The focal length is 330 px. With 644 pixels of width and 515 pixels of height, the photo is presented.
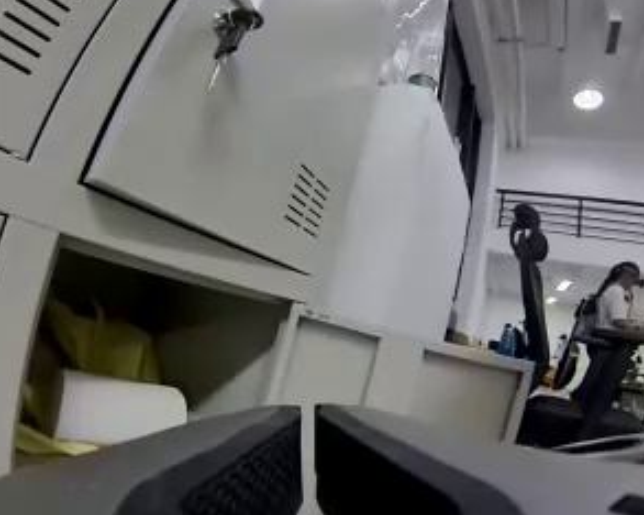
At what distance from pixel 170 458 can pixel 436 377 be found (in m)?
0.305

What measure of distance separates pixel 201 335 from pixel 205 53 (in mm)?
391

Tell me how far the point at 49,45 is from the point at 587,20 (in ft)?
18.532

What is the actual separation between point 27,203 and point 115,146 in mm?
59

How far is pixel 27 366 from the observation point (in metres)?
0.155

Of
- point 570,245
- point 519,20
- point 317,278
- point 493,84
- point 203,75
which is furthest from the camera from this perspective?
point 570,245

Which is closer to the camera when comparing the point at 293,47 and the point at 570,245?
the point at 293,47

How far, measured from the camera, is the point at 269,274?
31.8 cm

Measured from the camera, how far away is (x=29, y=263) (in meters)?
0.147

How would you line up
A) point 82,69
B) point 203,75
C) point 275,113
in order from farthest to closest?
point 275,113
point 203,75
point 82,69

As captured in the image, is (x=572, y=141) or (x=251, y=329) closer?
(x=251, y=329)

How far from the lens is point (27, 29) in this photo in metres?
0.117

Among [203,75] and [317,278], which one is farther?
[317,278]

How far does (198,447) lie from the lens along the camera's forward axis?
0.248ft

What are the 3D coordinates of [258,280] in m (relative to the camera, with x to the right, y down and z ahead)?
(-0.060, 0.022, 0.307)

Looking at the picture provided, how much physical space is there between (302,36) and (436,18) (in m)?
0.820

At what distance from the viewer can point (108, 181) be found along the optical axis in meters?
0.166

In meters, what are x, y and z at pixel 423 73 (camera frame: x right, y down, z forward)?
(0.211, -0.374, 0.610)

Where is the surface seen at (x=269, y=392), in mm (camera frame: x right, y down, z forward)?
(-57, 151, 354)

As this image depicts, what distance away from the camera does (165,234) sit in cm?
22.0

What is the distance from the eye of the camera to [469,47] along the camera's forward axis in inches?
158.03

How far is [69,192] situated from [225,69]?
14.0 centimetres

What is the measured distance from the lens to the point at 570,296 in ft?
17.318
